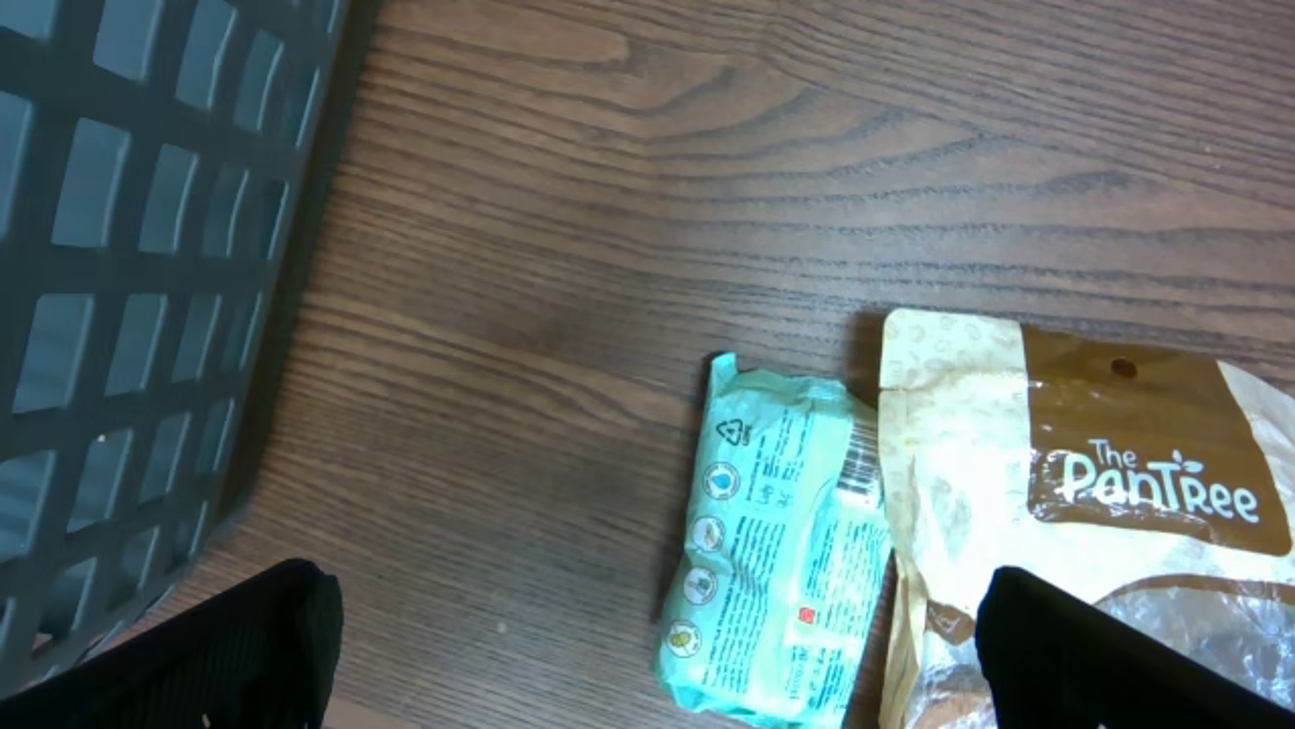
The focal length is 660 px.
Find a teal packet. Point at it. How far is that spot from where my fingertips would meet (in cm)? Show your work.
Where the fingertips would meet: at (643, 599), depth ~ 9.5 cm
Teal packet: at (775, 590), depth ~ 22.6 cm
Forward = object depth - fingertip depth = 22.6 - 9.5 = 13.1 cm
Right of the fingertips ~ 4.4 cm
Down from the fingertips ~ 4.3 cm
Straight-line distance = sqrt(forward**2 + right**2 + down**2) = sqrt(13.1**2 + 4.4**2 + 4.3**2) = 14.5 cm
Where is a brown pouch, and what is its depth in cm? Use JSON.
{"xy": [1089, 456], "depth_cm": 19.8}
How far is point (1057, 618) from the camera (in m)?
0.078
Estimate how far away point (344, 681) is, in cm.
27.0
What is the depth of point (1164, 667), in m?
0.065
